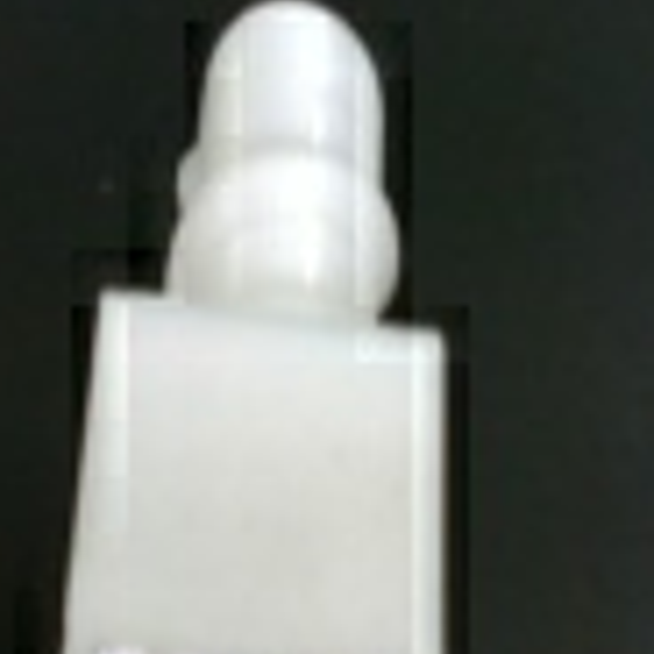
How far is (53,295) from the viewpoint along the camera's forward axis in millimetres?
132

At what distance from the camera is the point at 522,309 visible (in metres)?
0.135

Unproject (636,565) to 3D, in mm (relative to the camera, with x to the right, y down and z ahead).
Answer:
(34, 15, 125)

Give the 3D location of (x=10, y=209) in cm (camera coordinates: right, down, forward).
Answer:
(-3.8, -0.8, 13.6)

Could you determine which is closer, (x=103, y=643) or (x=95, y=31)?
(x=103, y=643)

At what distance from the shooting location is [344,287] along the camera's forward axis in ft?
0.346

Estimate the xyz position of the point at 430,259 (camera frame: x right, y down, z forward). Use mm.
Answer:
(13, -5, 136)

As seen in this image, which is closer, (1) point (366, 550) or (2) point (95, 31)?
(1) point (366, 550)

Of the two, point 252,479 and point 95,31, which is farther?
point 95,31

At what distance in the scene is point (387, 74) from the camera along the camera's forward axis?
145 mm

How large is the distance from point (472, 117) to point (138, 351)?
62mm

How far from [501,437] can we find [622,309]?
1.8cm

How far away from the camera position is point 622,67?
14.7 cm

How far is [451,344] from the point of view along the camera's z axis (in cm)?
13.3

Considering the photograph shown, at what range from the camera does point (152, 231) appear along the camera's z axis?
136mm

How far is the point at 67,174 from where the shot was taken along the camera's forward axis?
13.8cm

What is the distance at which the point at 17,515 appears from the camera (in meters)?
0.123

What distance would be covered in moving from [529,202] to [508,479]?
23 mm

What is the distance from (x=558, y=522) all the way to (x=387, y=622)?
0.146 ft

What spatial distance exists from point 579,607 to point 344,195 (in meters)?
0.039
